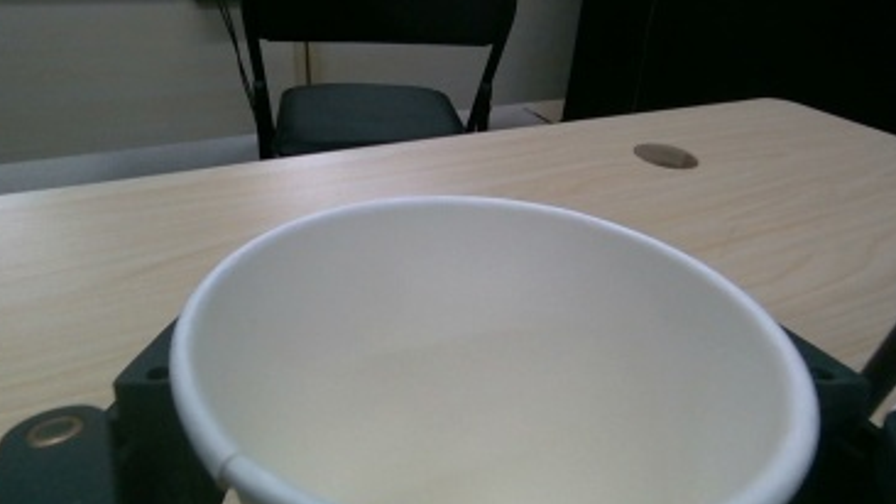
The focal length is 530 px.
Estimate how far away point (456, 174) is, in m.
0.373
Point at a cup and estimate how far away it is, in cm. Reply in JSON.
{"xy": [498, 385], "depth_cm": 10.0}
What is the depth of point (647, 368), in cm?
8.7
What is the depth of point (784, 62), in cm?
109.6
